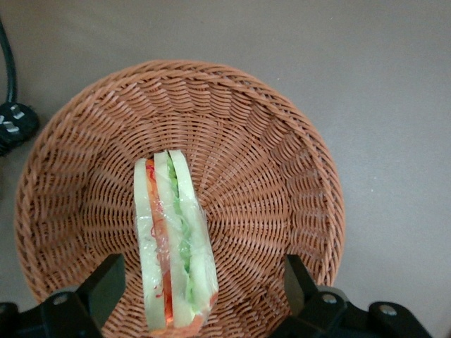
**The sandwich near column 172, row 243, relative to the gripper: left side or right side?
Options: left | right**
left

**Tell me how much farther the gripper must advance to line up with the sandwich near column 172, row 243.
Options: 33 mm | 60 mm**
33 mm

